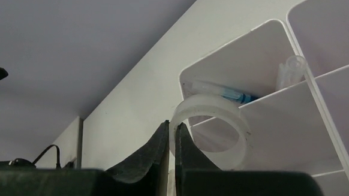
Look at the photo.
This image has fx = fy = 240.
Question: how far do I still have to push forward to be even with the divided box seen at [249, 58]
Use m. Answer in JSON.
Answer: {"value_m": 0.063}

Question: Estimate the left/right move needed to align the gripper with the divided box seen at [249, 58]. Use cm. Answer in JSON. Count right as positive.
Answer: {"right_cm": 5.9}

